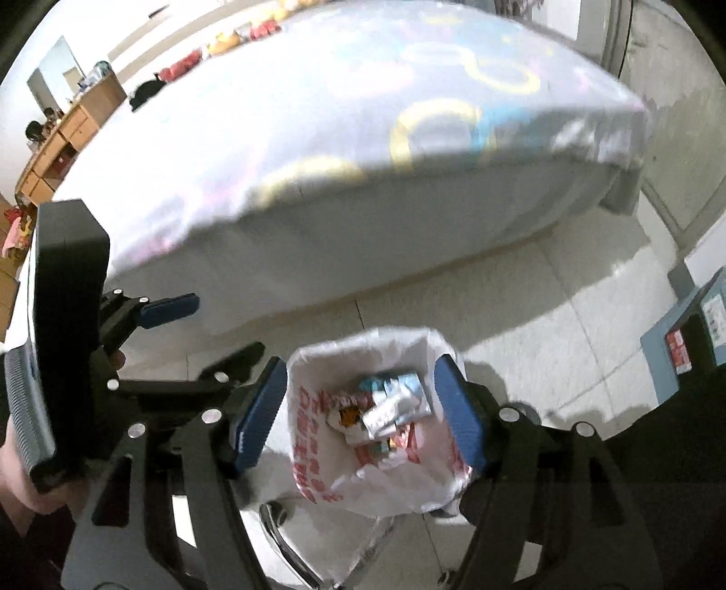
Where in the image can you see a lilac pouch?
No lilac pouch in view
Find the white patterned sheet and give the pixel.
344,135
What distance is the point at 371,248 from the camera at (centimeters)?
33.2
